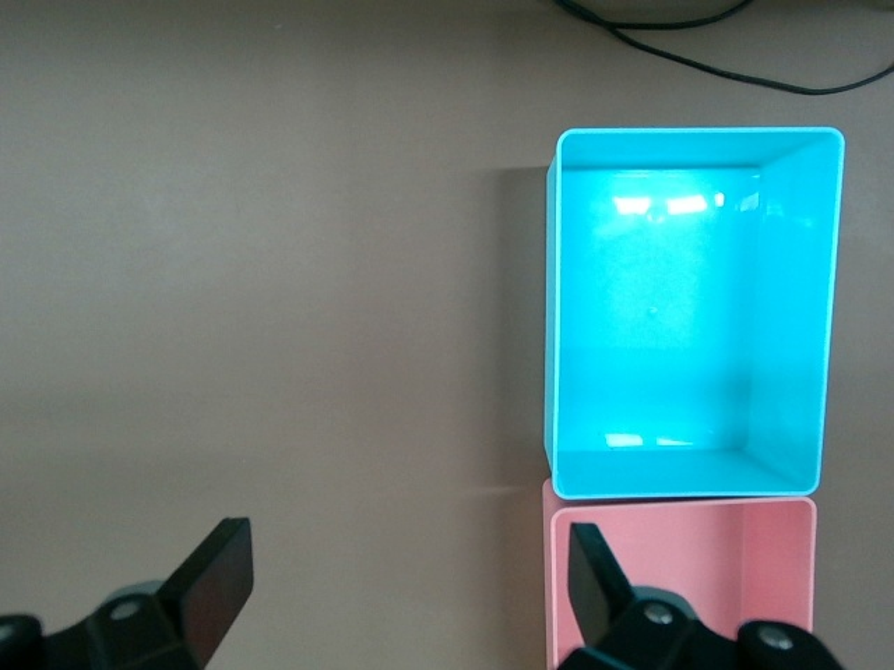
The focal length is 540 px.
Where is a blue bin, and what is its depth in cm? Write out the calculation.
Position in the image: (555, 307)
Opposite edges: (694, 129), (694, 497)
Apparent span = 497 − 129 = 368 px
Physical span ≈ 32.0 cm
Distance from the camera = focal length × physical span ÷ apparent span = 540 × 32.0 ÷ 368 = 47.0 cm
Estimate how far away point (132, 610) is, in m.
0.11
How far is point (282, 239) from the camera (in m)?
0.56
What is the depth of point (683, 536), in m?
0.59
